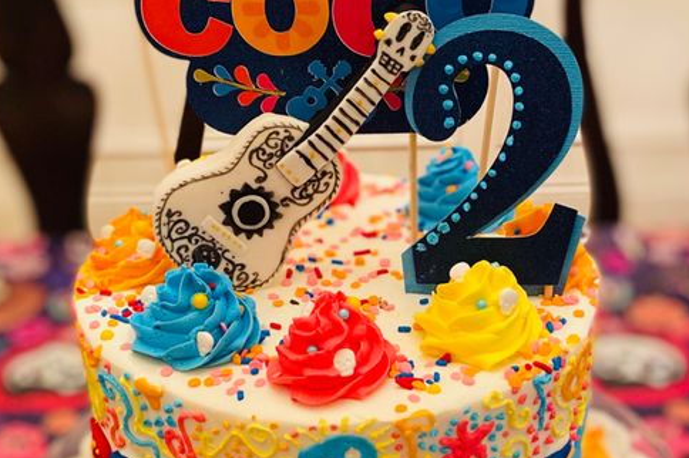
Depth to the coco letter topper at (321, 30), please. 22.7 in
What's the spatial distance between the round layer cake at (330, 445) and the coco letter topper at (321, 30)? 6.8 in
